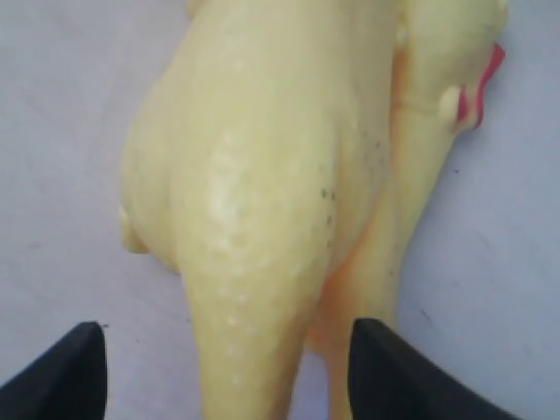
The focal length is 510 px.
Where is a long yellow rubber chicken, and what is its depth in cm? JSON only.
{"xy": [290, 137], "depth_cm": 10.7}
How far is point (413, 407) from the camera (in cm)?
8.4
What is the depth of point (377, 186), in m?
0.134
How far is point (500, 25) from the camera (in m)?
0.186
